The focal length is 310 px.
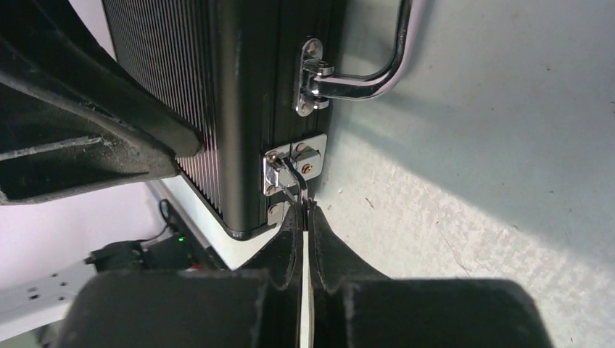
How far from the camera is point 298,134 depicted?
0.159 metres

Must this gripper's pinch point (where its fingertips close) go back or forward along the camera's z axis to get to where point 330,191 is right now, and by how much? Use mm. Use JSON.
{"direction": "forward", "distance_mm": 52}

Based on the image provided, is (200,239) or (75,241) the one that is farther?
(75,241)

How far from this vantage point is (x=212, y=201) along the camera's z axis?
18.6cm

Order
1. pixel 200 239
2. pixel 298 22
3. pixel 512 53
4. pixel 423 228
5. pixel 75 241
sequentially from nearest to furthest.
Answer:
pixel 512 53 < pixel 298 22 < pixel 423 228 < pixel 200 239 < pixel 75 241

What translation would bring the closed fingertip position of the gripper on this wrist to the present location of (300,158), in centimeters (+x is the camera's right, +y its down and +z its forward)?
(-0.3, -2.5, 1.3)

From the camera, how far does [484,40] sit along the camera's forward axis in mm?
108

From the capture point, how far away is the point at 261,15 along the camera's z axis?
115mm

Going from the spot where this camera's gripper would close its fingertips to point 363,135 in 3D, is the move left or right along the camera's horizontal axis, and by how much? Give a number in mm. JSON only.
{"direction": "right", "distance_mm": 30}

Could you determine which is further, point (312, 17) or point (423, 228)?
point (423, 228)

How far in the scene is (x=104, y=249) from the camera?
17.69 inches

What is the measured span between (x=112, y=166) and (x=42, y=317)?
371 millimetres

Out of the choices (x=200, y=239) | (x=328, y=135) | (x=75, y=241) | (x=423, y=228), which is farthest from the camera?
(x=75, y=241)

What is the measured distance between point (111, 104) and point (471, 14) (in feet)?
0.547

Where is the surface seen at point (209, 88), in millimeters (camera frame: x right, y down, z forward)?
(-45, -38, 138)

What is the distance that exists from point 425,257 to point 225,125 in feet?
0.384

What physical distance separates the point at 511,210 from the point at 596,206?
0.025m

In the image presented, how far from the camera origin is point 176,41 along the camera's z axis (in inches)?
5.85

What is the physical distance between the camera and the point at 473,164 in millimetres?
125

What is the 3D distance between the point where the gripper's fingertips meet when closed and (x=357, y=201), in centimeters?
4.6

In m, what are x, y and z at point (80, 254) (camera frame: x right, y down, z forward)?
(-0.552, 0.194, 0.743)

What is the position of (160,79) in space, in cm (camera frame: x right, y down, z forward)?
(-8.9, -5.6, 18.5)

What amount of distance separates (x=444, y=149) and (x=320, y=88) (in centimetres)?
5.9

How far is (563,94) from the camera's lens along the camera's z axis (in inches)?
3.78

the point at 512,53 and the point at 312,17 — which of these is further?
the point at 312,17

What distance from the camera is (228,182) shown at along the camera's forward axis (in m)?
0.157

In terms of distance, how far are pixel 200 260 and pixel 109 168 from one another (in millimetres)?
384
